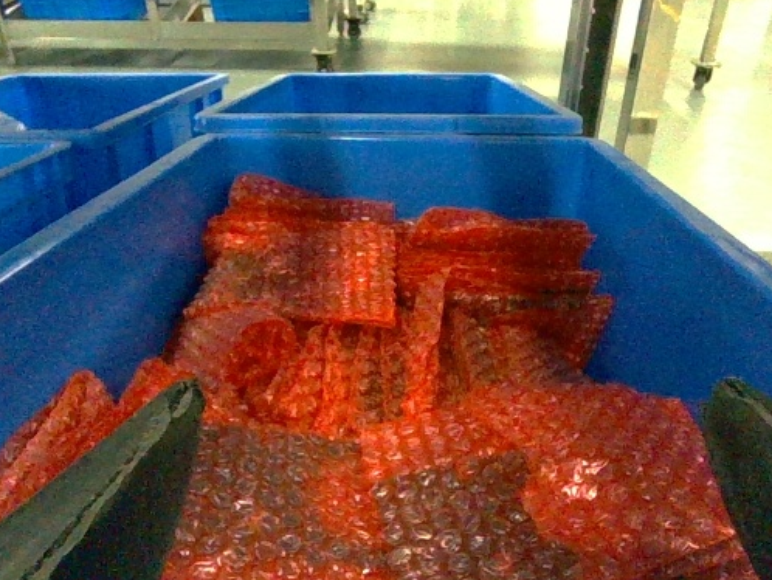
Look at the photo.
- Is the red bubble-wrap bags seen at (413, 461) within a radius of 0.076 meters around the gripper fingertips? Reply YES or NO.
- NO.
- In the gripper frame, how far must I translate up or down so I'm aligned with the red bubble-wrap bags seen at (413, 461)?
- 0.145 meters down.
